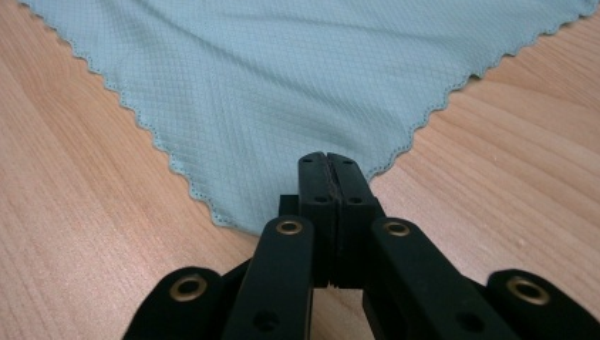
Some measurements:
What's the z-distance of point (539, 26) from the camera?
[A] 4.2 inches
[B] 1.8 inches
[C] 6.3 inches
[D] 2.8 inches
[C]
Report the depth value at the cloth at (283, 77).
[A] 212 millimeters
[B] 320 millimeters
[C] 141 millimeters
[C]
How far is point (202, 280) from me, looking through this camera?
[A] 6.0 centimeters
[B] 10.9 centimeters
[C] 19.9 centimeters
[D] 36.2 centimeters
[A]
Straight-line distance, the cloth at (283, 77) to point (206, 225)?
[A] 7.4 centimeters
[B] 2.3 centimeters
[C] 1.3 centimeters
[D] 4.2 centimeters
[A]
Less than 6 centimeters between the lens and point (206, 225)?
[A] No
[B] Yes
[A]
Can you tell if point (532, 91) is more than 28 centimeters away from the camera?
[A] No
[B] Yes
[A]
